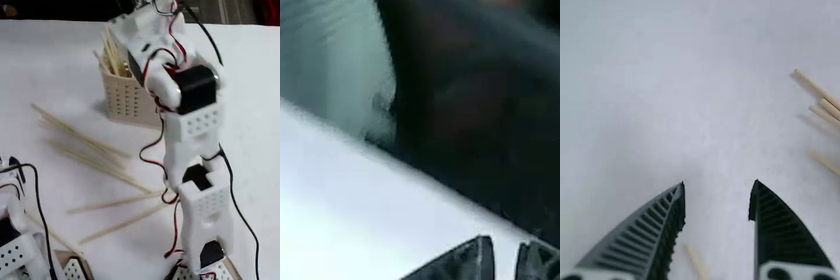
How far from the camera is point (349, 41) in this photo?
1.086 metres

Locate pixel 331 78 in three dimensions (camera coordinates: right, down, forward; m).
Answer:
(-0.146, -0.103, 1.092)

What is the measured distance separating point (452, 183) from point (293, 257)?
218mm

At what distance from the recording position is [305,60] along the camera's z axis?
1.029 meters

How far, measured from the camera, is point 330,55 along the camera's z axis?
1.069m

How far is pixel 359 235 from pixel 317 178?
0.073m

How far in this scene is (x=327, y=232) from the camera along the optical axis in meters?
0.499

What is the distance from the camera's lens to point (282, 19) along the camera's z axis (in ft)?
3.155

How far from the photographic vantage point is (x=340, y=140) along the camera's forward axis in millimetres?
587

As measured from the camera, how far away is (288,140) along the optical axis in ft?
1.903

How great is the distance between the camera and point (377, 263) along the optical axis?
48.0 cm

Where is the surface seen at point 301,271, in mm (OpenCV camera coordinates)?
(-85, 96, 471)

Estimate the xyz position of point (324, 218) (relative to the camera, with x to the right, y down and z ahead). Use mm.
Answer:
(-75, 62, 512)

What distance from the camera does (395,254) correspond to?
0.487 metres
